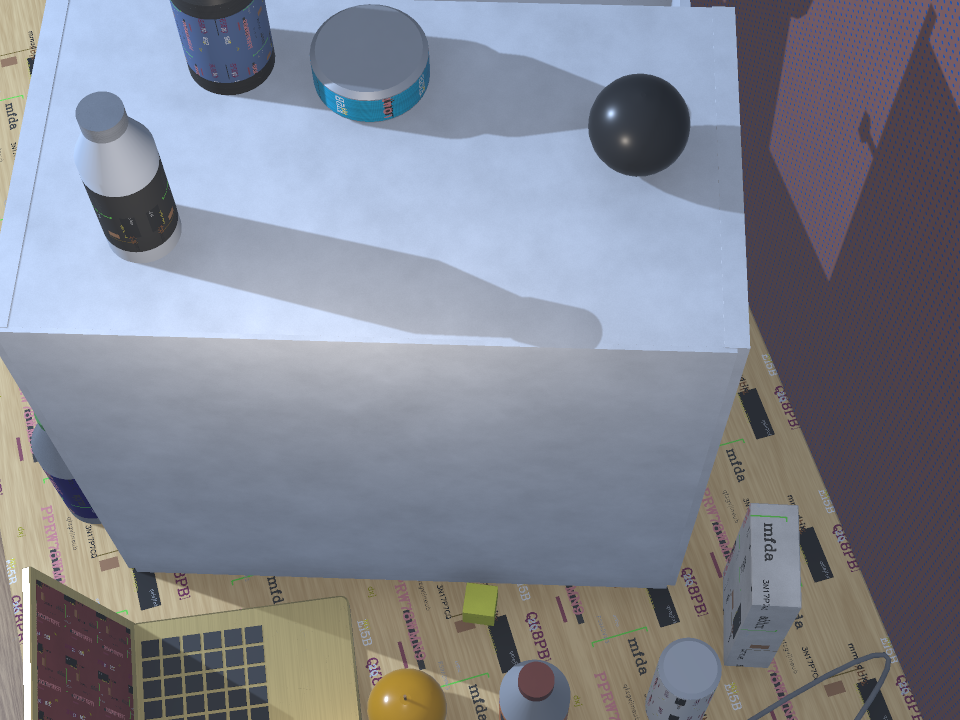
Question: Compare the depth of the ball located at (639,125) and the block located at (480,604). Which is farther?
Answer: block

Question: Compute the norm of the vector from the bottle located at (534,692) to the ball located at (639,125). Give it in centimetres. Leave out the unit.
Answer: 49

Question: For this image, determine the depth of the bottle located at (534,692). Give it in centimetres. Leave out the unit.
Answer: 131

